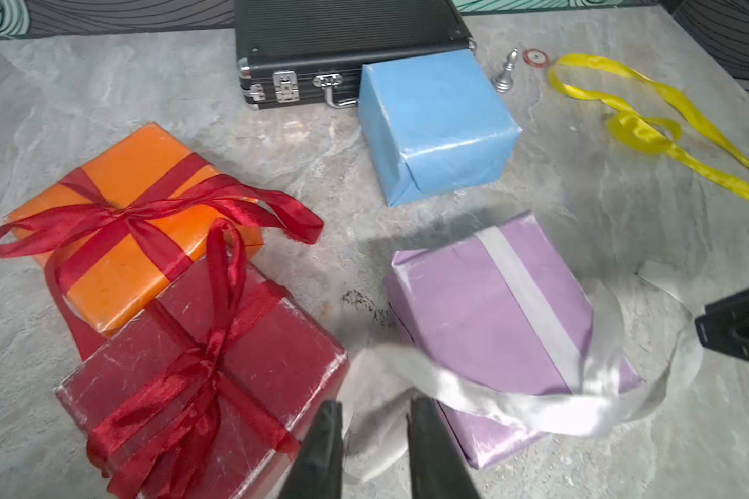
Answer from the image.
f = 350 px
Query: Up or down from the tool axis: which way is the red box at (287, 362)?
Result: Down.
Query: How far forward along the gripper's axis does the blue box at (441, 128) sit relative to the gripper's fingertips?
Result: 10.7 inches.
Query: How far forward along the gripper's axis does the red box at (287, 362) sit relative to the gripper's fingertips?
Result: 3.9 inches.
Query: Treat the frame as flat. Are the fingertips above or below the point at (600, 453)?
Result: Above.
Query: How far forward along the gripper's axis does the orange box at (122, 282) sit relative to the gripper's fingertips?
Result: 5.3 inches.
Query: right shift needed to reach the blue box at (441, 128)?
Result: Yes.
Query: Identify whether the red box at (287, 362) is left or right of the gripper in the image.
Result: Left.
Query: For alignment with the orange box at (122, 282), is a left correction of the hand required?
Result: Yes.
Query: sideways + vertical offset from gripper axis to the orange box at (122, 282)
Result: Left by 7.0 inches and down by 2.4 inches.
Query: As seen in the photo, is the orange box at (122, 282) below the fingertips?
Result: No.
